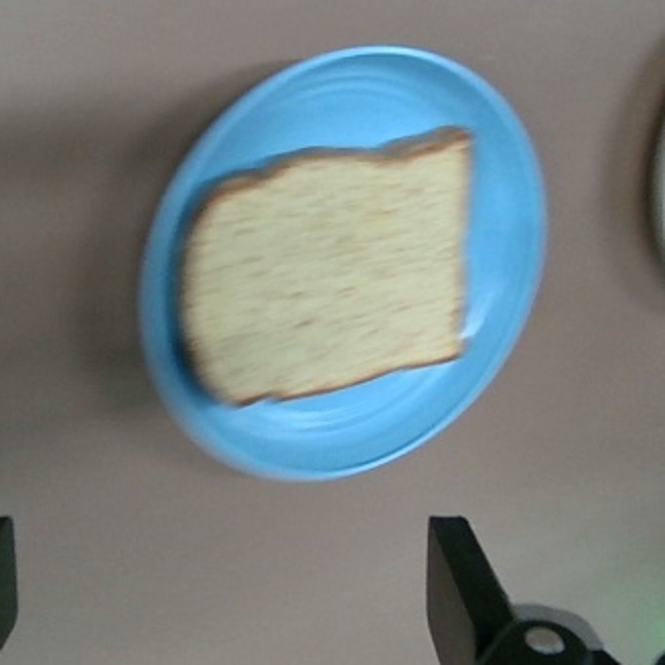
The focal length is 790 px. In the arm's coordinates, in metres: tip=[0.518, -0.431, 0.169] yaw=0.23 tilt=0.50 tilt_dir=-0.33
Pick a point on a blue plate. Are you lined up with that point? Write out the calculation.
Blue plate: pixel (367, 94)
Going straight down, the gripper lands at: (62, 268)
Offset right in the image ≈ 0.139 m
Offset up in the image ≈ 0.058 m
Image right, in the arm's axes = (cos(yaw), sin(yaw)) = (cos(0.23), sin(0.23)) = (0.974, 0.228)
Image up, in the arm's axes = (-sin(yaw), cos(yaw)) = (-0.228, 0.974)
Move = offset right × image right + offset up × image up = 0.139 × (0.974, 0.228) + 0.058 × (-0.228, 0.974) = (0.122, 0.088) m
New position = tip + move = (0.518, -0.431) + (0.122, 0.088) = (0.640, -0.343) m
Distance to move = √(0.122² + 0.088²) = 0.150 m
Lined up (within 0.02 m)? 0.150 ≥ 0.02, so no
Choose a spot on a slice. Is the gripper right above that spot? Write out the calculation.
Slice: pixel (321, 276)
Going straight down, the gripper lands at: (62, 268)
Offset right in the image ≈ 0.109 m
Offset up in the image ≈ -0.018 m
Image right, in the arm's axes = (cos(yaw), sin(yaw)) = (cos(0.23), sin(0.23)) = (0.974, 0.228)
Image up, in the arm's axes = (-sin(yaw), cos(yaw)) = (-0.228, 0.974)
Move = offset right × image right + offset up × image up = 0.109 × (0.974, 0.228) + (-0.018) × (-0.228, 0.974) = (0.110, 0.007) m
New position = tip + move = (0.518, -0.431) + (0.110, 0.007) = (0.628, -0.424) m
Distance to move = √(0.110² + 0.007²) = 0.110 m
Lined up (within 0.02 m)? 0.110 ≥ 0.02, so no
